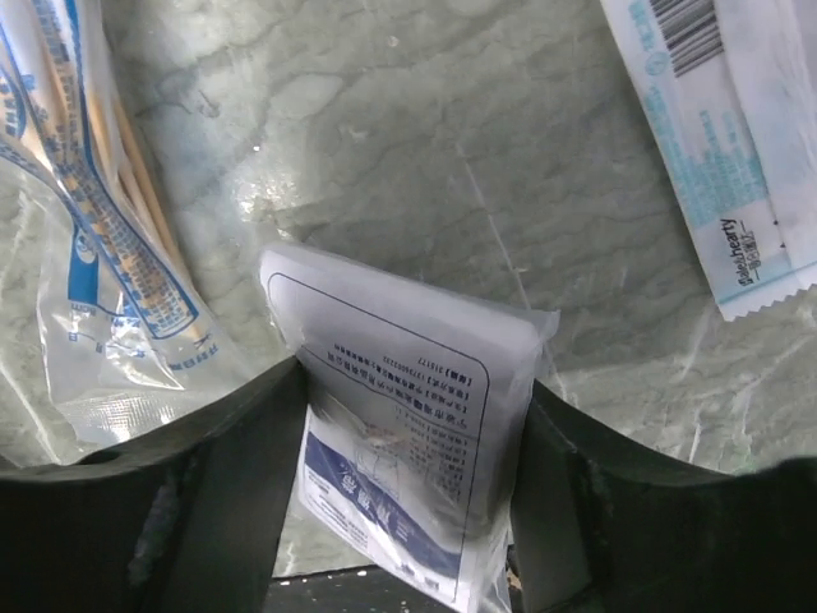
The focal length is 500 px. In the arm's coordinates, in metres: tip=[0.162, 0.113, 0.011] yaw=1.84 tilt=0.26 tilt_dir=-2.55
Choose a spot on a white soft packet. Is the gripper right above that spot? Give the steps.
White soft packet: at (424, 370)
Where the gripper would land: (400, 366)
Error right in the image ≈ 0.010 m
Error up in the image ≈ 0.028 m
Image right, in the arm's axes = (cos(yaw), sin(yaw)) = (cos(1.84), sin(1.84)) = (-0.266, 0.964)
Image up, in the arm's axes = (-sin(yaw), cos(yaw)) = (-0.964, -0.266)
Move = error right × image right + error up × image up = 0.010 × (-0.266, 0.964) + 0.028 × (-0.964, -0.266) = (-0.030, 0.002) m
Target = tip + move = (0.162, 0.113) + (-0.030, 0.002) = (0.132, 0.115) m
Length of the move = √((-0.030)² + 0.002²) = 0.030 m
Lined up (within 0.02 m)? 0.030 ≥ 0.02, so no
